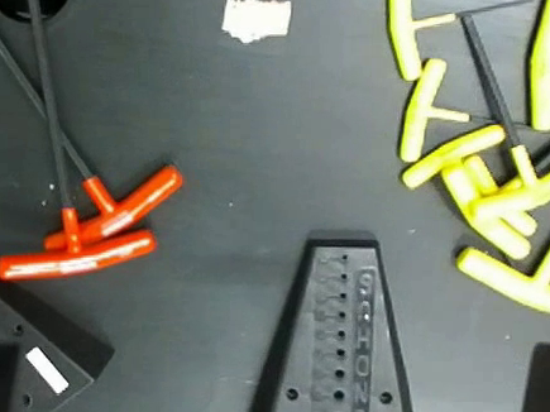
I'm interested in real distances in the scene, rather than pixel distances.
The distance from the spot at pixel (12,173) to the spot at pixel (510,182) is 15.8 inches.
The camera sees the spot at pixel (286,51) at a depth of 29.5 inches.
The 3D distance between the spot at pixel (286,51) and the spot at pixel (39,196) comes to 9.2 inches.
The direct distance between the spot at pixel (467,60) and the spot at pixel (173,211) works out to 10.1 inches.
